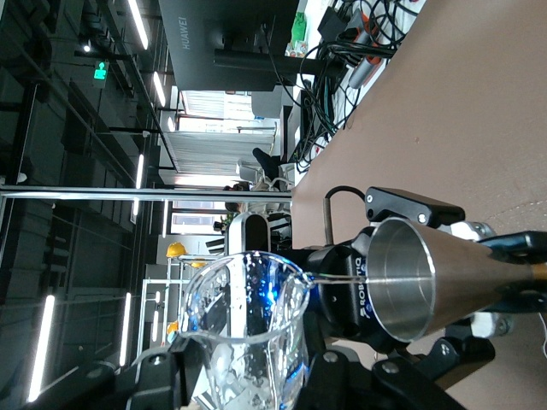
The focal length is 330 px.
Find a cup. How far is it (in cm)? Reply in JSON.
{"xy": [245, 302], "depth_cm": 15.9}
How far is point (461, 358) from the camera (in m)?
0.163
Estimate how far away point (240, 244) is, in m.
0.247
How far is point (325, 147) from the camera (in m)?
1.003
